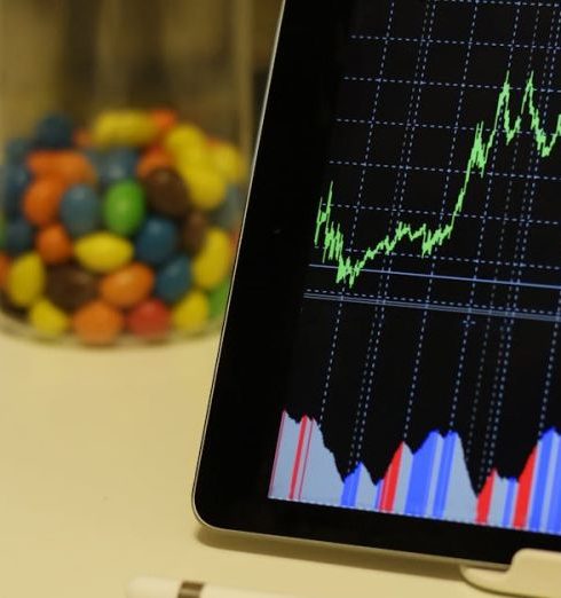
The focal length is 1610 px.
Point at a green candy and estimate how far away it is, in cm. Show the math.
Pixel: (124, 207)
Edge pixels: (120, 235), (128, 181)
Apparent size = √((128 − 120)² + (235 − 181)²) = 55 px
Actual size ≈ 1.7 cm
Distance from the camera = focal length × actual size / apparent size = 1610 × 1.7 / 55 = 49.8 cm
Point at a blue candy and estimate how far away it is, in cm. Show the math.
Pixel: (80, 210)
Edge pixels: (79, 185), (81, 236)
Apparent size = √((81 − 79)² + (236 − 185)²) = 51 px
Actual size ≈ 1.6 cm
Distance from the camera = focal length × actual size / apparent size = 1610 × 1.6 / 51 = 50.5 cm
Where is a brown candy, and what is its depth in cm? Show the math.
Pixel: (71, 286)
Edge pixels: (47, 284), (96, 290)
Apparent size = √((96 − 47)² + (290 − 284)²) = 49 px
Actual size ≈ 1.6 cm
Distance from the camera = focal length × actual size / apparent size = 1610 × 1.6 / 49 = 52.6 cm
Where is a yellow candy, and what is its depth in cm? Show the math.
Pixel: (124, 128)
Edge pixels: (92, 131), (157, 127)
Apparent size = √((157 − 92)² + (131 − 127)²) = 65 px
Actual size ≈ 2.1 cm
Distance from the camera = focal length × actual size / apparent size = 1610 × 2.1 / 65 = 52.0 cm
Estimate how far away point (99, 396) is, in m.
0.48
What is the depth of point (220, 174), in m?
0.52
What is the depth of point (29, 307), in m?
0.52
